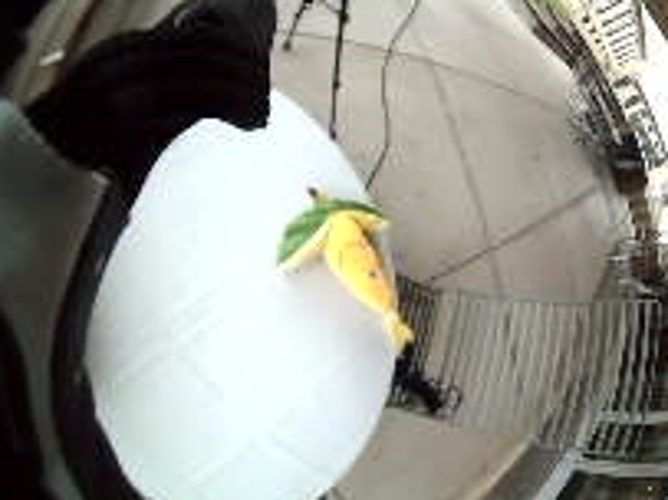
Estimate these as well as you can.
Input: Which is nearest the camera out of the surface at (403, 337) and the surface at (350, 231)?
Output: surface at (350, 231)
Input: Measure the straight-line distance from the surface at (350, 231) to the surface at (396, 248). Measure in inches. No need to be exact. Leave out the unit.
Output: 36
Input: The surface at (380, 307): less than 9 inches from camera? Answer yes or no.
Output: No.
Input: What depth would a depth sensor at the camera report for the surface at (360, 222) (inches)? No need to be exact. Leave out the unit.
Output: 13
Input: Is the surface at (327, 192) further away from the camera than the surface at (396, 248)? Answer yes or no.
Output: No.
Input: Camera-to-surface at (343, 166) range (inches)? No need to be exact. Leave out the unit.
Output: 14
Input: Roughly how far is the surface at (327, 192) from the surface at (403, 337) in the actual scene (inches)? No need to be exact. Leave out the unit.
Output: 10
